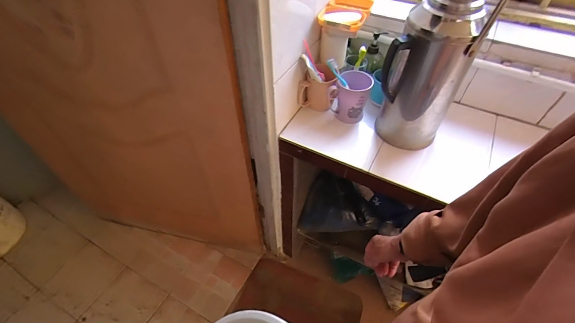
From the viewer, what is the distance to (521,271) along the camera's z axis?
211 mm

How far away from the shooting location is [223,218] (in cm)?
116.6

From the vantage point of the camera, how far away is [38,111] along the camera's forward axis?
89.1 cm

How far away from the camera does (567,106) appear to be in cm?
71.9

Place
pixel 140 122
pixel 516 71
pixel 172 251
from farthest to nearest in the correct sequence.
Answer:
pixel 172 251
pixel 140 122
pixel 516 71

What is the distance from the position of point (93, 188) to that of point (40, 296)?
530 millimetres

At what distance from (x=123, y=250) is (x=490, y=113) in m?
1.494

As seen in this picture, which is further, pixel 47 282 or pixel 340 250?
pixel 47 282

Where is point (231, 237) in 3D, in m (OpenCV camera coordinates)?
(-0.240, 0.327, 1.280)

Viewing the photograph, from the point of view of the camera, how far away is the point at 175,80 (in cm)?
66.8

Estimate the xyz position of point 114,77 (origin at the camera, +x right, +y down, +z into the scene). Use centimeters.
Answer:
(-41.7, -20.2, 71.5)

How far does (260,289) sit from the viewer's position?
1.230 meters

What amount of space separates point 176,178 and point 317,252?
2.296 ft

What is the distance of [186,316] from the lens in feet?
3.860

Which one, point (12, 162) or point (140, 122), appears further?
point (12, 162)

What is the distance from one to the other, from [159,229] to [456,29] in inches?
52.94

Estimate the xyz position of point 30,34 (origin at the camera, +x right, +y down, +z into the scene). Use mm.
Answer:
(-591, -292, 684)

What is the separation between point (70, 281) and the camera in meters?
1.259

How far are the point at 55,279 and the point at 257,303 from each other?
0.870 meters

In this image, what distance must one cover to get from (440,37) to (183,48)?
0.492 m

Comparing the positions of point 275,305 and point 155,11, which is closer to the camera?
point 155,11

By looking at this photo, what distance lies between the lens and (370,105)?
0.840 metres

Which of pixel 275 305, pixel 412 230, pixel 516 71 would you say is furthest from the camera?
pixel 275 305
